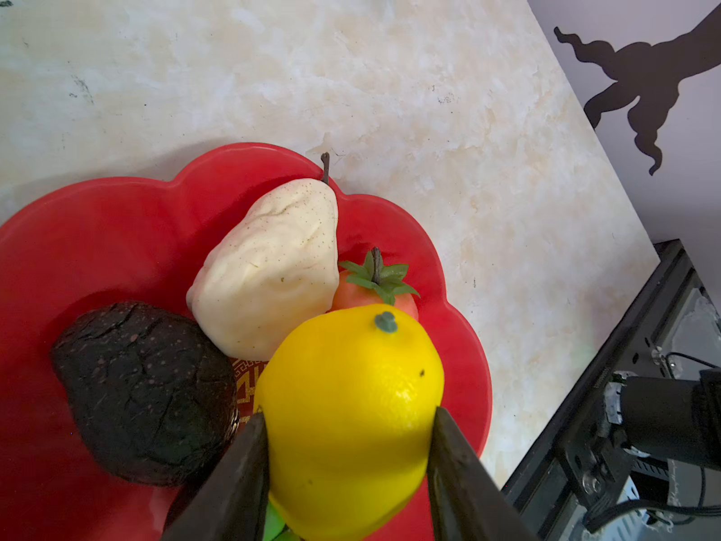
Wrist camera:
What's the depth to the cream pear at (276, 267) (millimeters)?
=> Close to 128mm.
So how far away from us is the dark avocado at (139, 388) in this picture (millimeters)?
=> I'd say 109mm.
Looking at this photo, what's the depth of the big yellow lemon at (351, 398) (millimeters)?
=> Close to 80mm.
